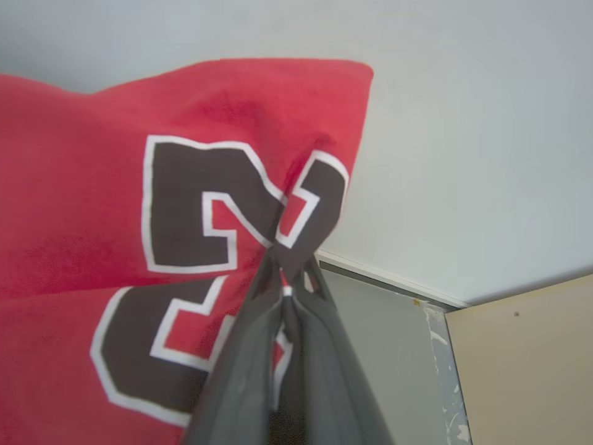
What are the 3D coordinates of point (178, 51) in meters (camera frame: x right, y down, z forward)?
(-0.133, -0.193, 0.355)

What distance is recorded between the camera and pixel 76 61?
0.36 meters

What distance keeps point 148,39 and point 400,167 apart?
36.1 cm

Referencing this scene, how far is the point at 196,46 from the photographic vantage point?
351mm

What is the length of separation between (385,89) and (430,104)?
2.49 inches

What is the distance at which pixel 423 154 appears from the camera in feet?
1.47

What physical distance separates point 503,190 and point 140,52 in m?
0.53

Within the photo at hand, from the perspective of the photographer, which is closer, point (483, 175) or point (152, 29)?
point (152, 29)

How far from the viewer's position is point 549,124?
0.40 meters

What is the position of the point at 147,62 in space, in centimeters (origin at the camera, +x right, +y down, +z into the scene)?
(-17.3, -18.6, 36.4)

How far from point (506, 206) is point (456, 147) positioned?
0.448ft

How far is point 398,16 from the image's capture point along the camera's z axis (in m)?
0.33

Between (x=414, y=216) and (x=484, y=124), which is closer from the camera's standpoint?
(x=484, y=124)

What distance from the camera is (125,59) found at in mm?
361

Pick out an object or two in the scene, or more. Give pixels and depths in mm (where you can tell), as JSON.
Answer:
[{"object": "beige panel", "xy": [584, 358]}, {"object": "white wall", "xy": [521, 124], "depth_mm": 405}, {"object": "garment", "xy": [58, 204]}]

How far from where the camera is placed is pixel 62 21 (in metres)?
0.33

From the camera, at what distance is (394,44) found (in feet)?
1.14
